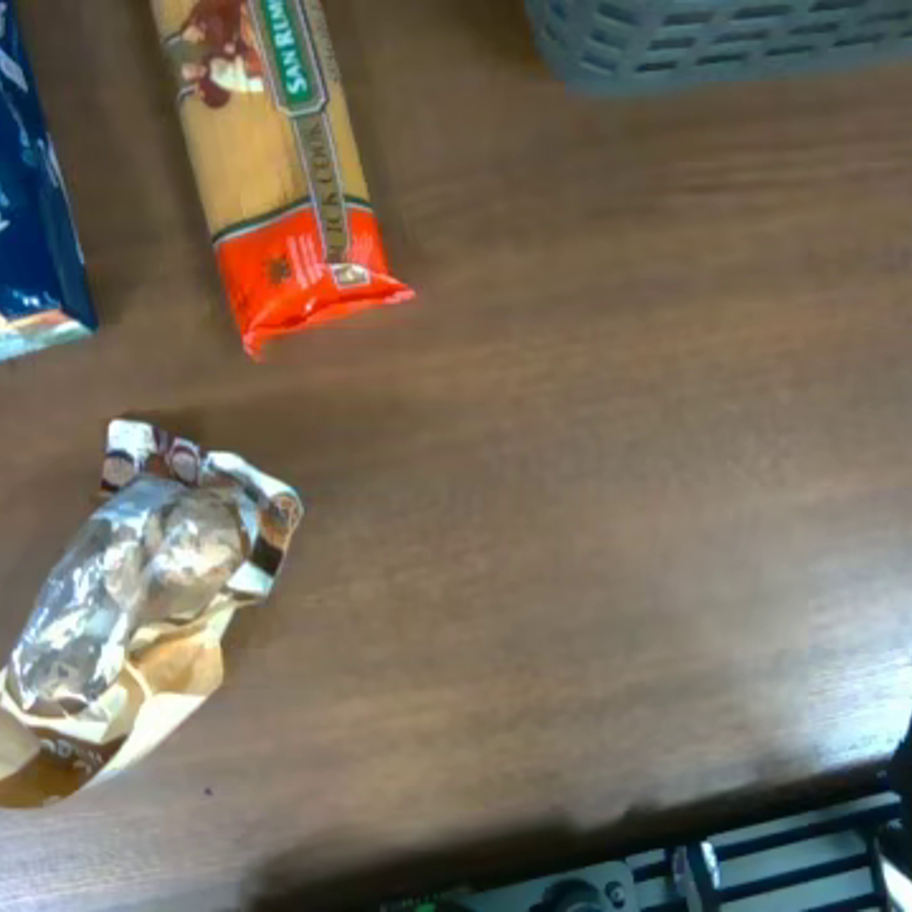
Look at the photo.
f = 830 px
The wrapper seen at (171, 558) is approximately 8.9 cm in width.
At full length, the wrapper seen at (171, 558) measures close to 18.0 cm.
